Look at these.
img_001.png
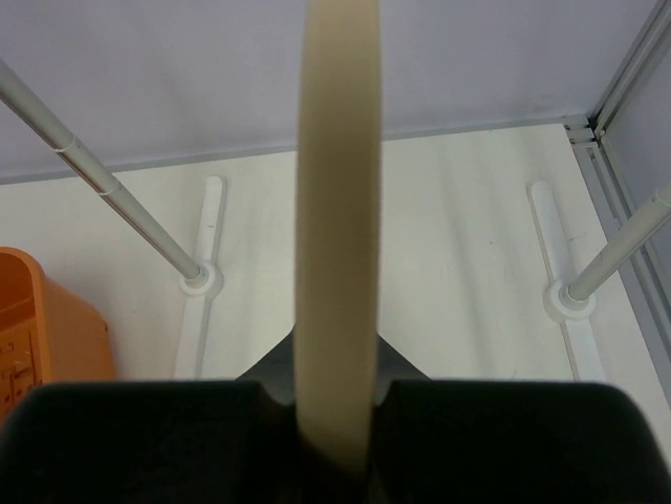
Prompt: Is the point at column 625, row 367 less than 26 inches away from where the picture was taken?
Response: Yes.

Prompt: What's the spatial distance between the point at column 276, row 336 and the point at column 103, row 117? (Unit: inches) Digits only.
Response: 18.0

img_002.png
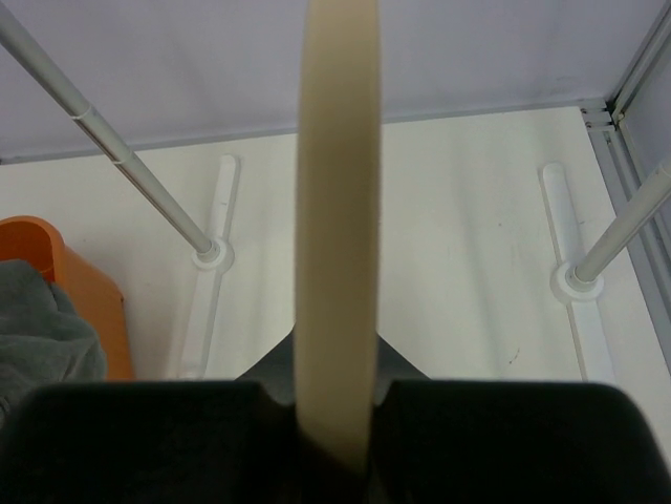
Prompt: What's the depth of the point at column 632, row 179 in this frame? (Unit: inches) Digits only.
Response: 24.2

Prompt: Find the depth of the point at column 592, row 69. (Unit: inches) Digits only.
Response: 25.0

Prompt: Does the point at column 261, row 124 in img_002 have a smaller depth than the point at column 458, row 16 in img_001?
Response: No.

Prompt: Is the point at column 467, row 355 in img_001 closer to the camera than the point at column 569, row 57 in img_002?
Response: Yes.

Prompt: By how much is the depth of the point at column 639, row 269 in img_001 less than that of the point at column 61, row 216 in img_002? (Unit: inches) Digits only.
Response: 6.2

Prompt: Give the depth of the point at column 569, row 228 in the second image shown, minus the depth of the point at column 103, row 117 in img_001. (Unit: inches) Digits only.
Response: -4.2

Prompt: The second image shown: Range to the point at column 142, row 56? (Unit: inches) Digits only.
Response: 24.2

